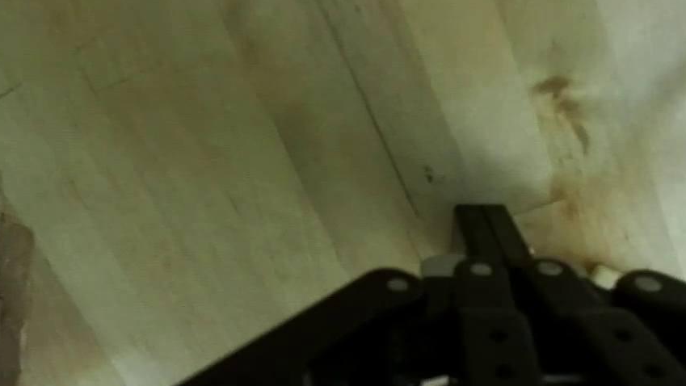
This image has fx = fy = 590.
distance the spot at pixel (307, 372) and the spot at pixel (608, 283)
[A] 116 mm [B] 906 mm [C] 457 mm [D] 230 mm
A
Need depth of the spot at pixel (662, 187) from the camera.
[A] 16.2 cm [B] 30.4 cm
A
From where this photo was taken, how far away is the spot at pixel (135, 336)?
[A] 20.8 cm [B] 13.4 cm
A
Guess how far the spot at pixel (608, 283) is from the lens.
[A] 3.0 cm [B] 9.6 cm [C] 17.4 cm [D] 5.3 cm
C
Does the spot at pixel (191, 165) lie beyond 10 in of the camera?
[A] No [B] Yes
A
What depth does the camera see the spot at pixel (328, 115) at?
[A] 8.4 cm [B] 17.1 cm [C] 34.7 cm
B
